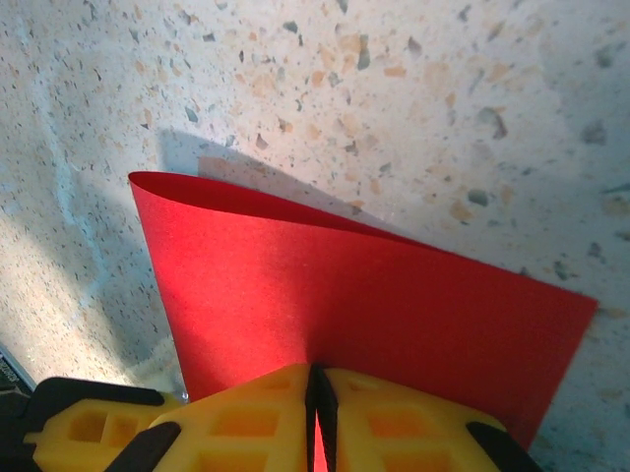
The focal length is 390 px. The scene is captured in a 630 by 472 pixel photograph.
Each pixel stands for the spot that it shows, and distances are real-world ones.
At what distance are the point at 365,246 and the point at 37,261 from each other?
7.87 inches

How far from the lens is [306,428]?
0.227ft

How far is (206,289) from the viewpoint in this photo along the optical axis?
9.7cm

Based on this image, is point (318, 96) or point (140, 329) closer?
point (318, 96)

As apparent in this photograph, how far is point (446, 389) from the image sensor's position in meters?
0.070

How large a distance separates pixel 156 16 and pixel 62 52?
0.048m

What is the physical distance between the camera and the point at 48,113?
129mm

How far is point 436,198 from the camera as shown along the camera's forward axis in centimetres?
5.9

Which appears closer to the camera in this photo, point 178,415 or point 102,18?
point 178,415

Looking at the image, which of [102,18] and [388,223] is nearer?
[388,223]

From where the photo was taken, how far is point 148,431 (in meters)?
0.060

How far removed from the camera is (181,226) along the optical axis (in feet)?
0.297

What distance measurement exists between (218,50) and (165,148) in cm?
3.2

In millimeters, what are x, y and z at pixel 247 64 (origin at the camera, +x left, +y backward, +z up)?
(13, -72, 33)

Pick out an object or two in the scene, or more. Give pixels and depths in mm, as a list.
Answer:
- curled-over red paper (375,295): 71 mm

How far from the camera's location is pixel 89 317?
180 mm

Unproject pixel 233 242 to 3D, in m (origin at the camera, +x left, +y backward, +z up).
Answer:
(0.018, -0.084, -0.001)

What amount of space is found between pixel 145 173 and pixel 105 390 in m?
0.083
